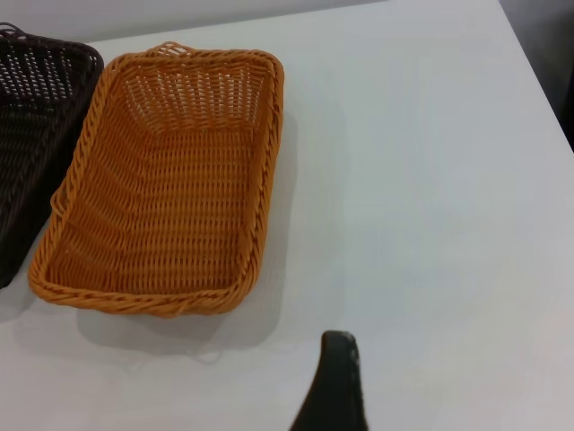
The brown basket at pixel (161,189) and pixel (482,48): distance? 411 mm.
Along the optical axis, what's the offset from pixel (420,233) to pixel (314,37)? 168 mm.
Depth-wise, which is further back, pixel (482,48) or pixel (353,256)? Pixel (482,48).
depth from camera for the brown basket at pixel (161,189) 590 mm.
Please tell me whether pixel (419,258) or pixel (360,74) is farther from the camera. Pixel (360,74).
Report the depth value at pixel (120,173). 577 mm.
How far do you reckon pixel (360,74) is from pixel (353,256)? 247 mm.
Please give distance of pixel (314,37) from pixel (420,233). 312 mm.
